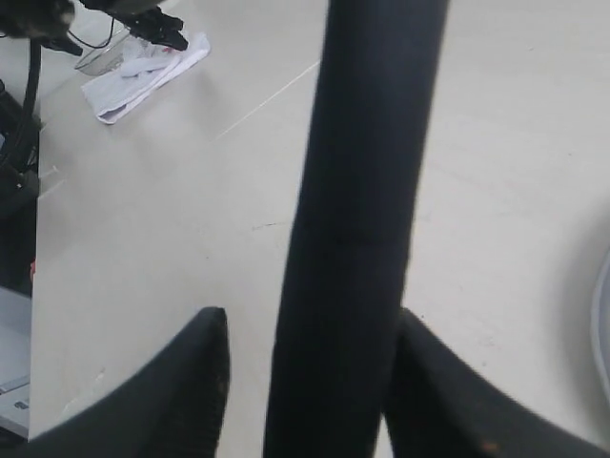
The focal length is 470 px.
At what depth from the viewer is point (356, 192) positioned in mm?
74

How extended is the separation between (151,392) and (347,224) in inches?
1.91

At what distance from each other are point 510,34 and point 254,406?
43.1 centimetres

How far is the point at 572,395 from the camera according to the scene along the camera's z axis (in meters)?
0.231

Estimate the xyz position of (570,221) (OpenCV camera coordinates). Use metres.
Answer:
(0.169, 0.008, 0.300)

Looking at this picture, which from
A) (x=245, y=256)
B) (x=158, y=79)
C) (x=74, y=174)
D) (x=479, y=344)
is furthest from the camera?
(x=158, y=79)

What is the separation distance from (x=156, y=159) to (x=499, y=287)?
53.2 cm

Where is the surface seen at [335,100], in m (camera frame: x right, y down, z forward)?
(0.005, -0.017, 0.072)

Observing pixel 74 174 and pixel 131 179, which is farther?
pixel 74 174

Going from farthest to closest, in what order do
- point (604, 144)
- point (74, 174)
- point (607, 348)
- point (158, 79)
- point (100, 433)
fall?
point (158, 79)
point (74, 174)
point (604, 144)
point (607, 348)
point (100, 433)

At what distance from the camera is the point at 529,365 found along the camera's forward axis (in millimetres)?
250

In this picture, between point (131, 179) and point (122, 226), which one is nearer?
point (122, 226)

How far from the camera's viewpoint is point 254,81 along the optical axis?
714 mm

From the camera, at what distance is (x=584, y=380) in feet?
0.764

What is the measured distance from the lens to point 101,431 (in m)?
0.066

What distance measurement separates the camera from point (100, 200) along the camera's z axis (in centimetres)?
68.0

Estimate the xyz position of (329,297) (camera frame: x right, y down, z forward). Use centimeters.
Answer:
(0.4, 1.5, 7.9)

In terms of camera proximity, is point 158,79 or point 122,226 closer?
point 122,226

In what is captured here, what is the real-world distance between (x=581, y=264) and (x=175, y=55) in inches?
34.42

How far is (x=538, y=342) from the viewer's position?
0.842 ft

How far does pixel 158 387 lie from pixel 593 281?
256mm

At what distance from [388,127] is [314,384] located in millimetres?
46

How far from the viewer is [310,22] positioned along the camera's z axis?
776 millimetres
